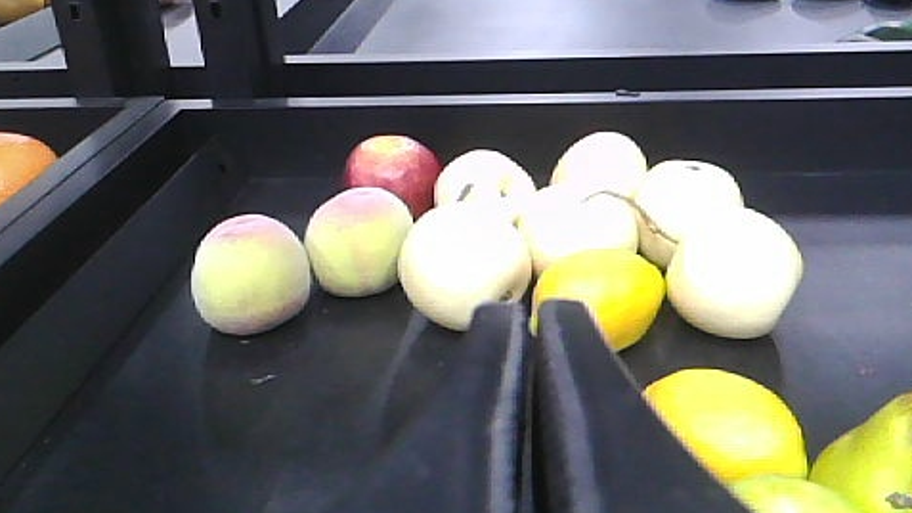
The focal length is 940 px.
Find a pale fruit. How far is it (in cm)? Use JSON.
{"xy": [360, 226], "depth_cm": 64.4}
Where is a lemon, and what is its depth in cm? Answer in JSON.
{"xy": [618, 284], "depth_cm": 57.0}
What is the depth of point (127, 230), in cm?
68.4
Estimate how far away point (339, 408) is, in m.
0.55
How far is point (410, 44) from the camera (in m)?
1.19
